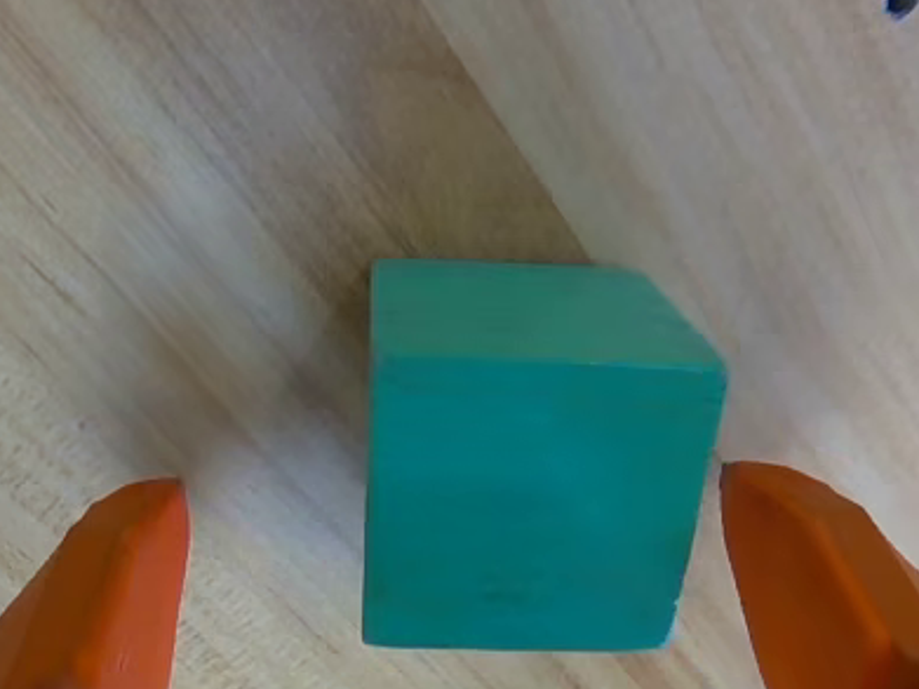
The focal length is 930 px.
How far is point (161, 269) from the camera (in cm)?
13.7
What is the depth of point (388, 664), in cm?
17.2
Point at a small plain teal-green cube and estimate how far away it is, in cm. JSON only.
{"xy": [546, 398], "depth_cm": 10.6}
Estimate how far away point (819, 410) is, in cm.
15.0
